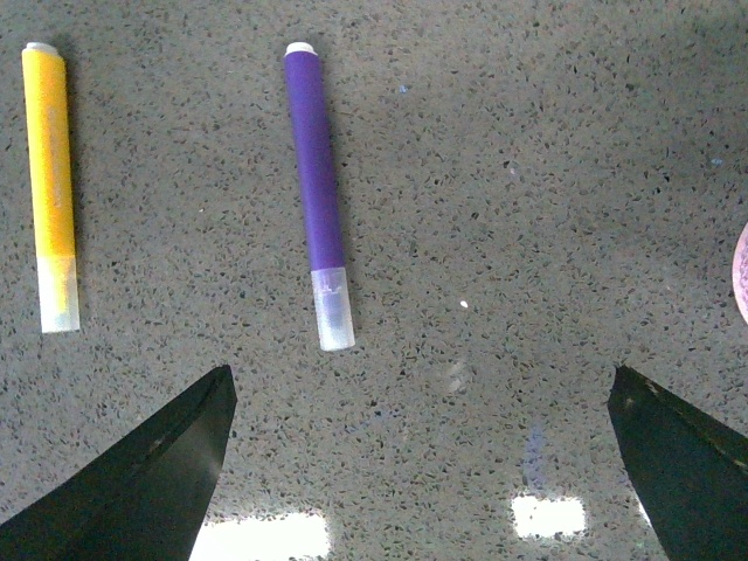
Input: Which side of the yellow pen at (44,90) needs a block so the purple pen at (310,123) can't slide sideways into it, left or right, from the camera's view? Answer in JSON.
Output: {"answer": "right"}
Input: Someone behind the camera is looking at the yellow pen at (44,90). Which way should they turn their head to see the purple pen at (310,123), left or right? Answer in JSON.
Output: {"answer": "right"}
